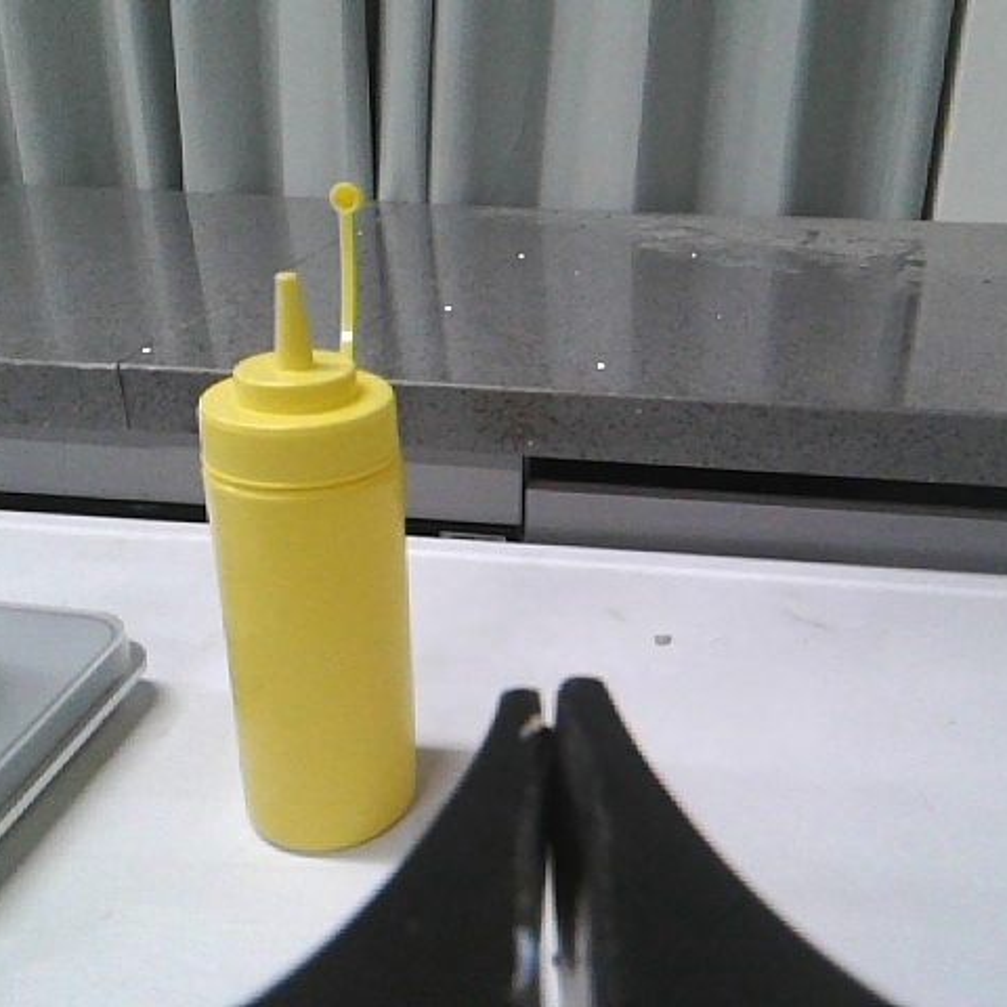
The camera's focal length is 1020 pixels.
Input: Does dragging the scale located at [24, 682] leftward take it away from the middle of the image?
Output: Yes.
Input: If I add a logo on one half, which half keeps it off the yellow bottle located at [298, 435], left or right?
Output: Right.
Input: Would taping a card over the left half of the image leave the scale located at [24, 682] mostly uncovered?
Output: No.
